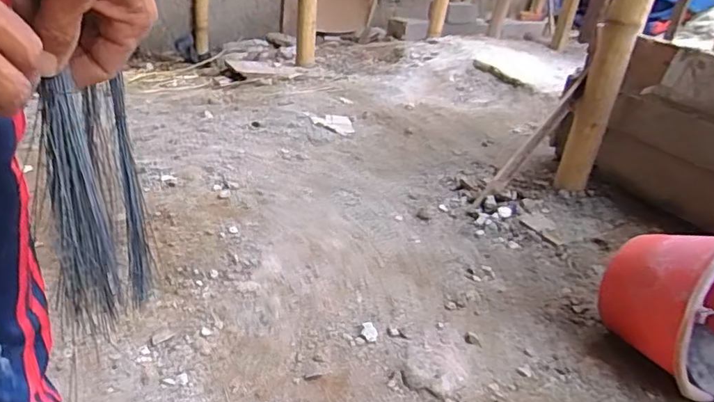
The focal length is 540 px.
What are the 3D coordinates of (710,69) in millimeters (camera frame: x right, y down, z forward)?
(679, -247, 1123)

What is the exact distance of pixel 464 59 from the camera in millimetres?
2048

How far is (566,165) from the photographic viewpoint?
126.5 cm

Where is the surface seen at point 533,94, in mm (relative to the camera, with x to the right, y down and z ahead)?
(561, -334, 1818)

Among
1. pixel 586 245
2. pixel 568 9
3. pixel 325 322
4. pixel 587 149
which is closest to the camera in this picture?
pixel 325 322

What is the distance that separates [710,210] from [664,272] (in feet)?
1.603

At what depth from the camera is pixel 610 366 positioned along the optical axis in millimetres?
806

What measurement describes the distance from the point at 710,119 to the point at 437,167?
0.558 m

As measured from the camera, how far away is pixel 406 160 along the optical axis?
1.428 m

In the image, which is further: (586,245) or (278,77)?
(278,77)

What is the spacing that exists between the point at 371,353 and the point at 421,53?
5.493 ft

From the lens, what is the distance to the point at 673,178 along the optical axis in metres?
1.218

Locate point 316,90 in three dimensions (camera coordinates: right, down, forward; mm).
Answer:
(-147, -378, 1907)

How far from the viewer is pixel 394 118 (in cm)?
168.7

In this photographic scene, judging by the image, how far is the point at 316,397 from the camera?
675mm

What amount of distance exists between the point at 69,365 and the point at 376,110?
1.285 meters

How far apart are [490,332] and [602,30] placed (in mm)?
697

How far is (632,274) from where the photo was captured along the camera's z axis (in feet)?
2.695

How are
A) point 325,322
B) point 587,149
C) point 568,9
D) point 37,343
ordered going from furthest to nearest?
point 568,9
point 587,149
point 325,322
point 37,343

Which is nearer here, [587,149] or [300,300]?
[300,300]

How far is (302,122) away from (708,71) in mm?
946

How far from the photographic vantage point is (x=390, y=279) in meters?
0.930

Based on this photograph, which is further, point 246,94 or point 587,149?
point 246,94
